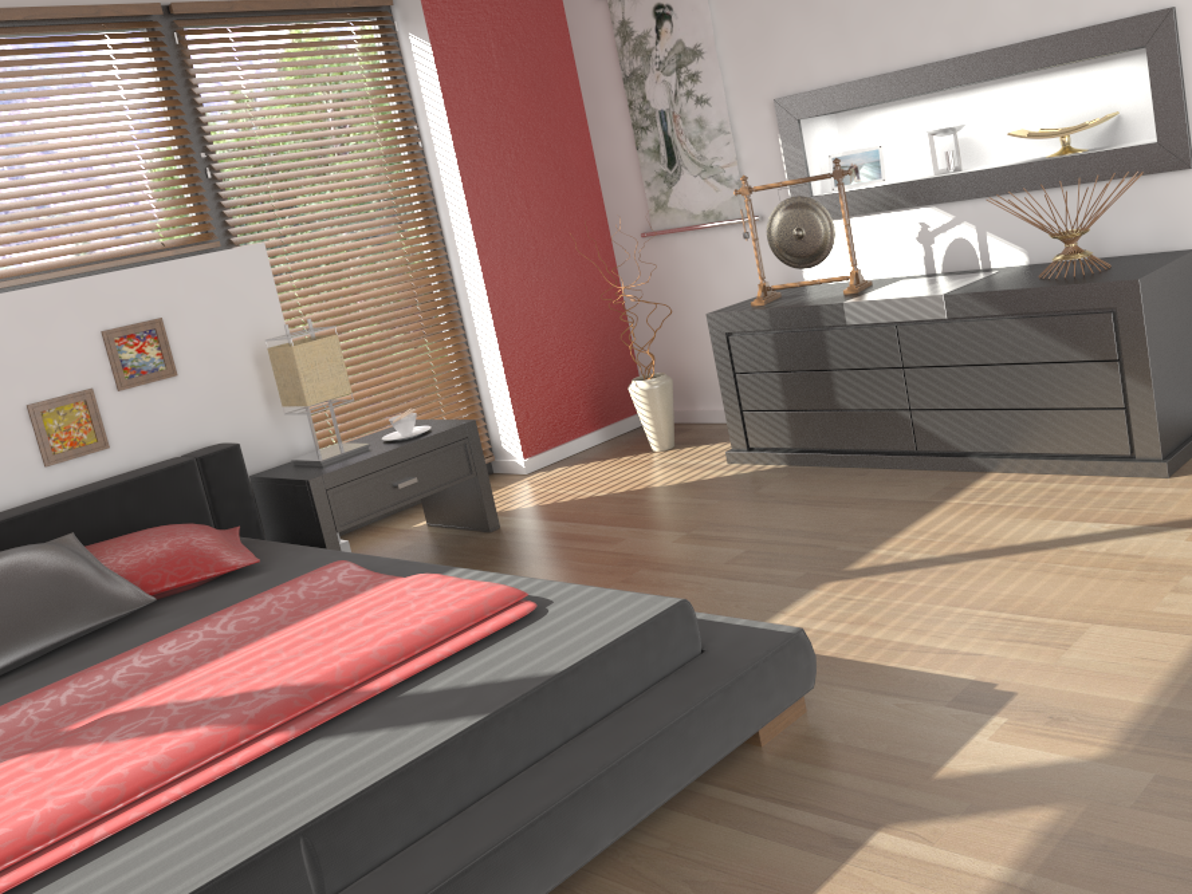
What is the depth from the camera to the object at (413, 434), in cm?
431.5
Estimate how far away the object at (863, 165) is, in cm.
479.4
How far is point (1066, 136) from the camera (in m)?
4.161
